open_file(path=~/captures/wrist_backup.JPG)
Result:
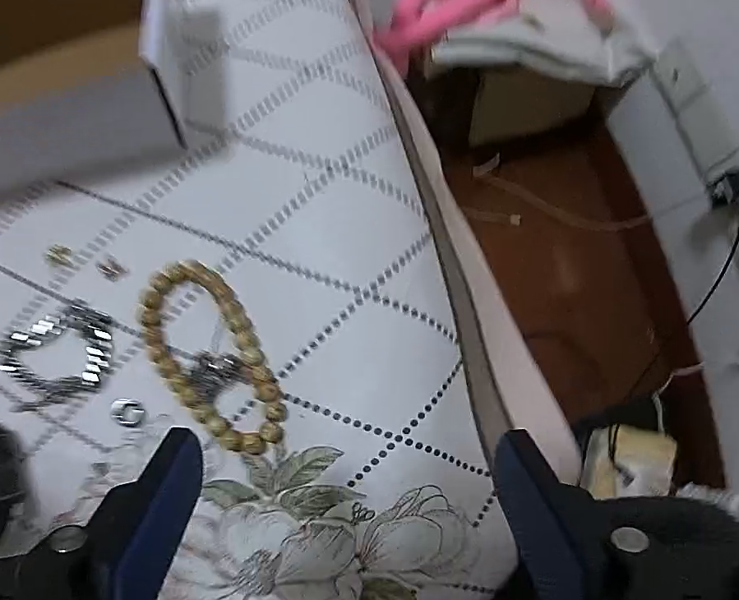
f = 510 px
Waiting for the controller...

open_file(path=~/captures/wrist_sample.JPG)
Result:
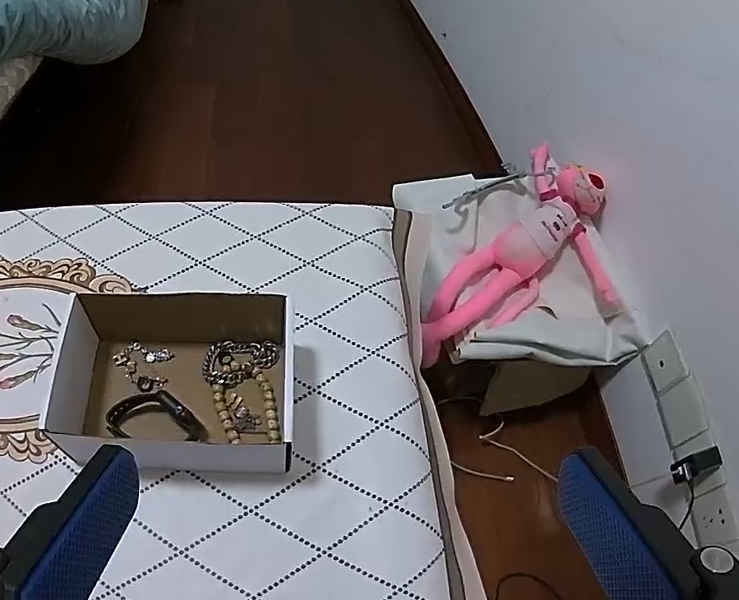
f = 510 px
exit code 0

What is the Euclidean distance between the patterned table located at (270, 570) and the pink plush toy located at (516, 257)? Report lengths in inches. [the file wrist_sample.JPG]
26.6
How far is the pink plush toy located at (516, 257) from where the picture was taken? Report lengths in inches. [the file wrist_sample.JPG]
33.6
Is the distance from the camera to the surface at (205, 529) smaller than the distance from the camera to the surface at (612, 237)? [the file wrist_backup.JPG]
Yes.
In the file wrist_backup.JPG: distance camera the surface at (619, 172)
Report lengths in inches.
28.5
